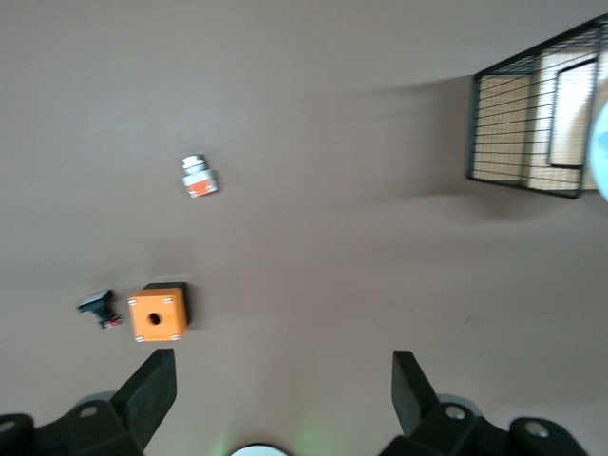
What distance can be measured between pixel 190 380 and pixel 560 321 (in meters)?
0.669

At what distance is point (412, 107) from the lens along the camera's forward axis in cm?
56.2

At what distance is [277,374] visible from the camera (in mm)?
672

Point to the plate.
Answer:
[601,142]

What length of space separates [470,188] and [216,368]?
54.1 centimetres

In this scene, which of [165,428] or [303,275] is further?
[165,428]

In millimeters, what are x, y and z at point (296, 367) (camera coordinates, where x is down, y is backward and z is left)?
(245, -667, 18)

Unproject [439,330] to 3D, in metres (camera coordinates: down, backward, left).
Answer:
(0.172, -0.644, -0.232)

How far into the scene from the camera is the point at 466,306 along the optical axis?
632 millimetres

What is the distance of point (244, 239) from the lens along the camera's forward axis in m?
0.617

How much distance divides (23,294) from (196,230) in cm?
34.2

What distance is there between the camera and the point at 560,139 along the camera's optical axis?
0.418m

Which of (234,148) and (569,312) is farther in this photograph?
(569,312)

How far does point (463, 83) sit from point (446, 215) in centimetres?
20.3

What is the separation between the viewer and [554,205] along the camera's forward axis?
1.930 feet

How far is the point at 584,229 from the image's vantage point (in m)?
0.596

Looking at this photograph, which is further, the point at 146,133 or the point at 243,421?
the point at 243,421

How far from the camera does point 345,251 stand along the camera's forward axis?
61.6 centimetres
